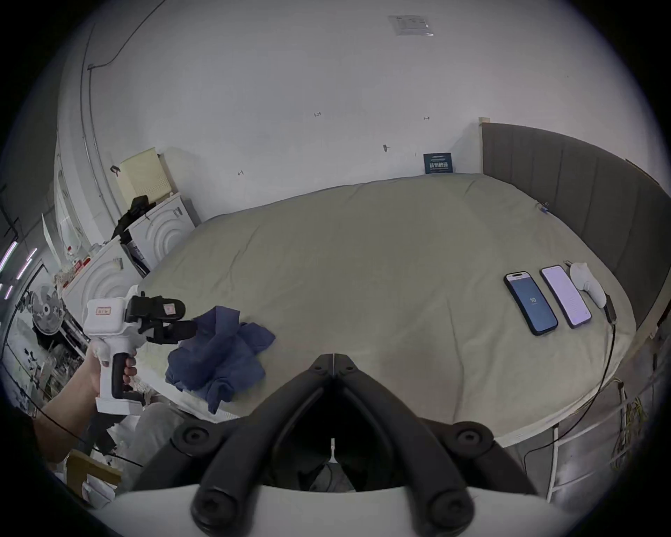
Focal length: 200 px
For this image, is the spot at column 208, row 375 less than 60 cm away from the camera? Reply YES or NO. YES
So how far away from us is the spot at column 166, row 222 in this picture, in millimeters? It's about 1106 mm away.
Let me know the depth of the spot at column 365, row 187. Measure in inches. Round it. 39 in or so.
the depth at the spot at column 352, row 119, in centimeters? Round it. About 91 cm from the camera.
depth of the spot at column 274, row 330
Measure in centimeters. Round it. Somewhere near 37 cm.
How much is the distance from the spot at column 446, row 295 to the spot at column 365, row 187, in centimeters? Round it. 80 cm or so.
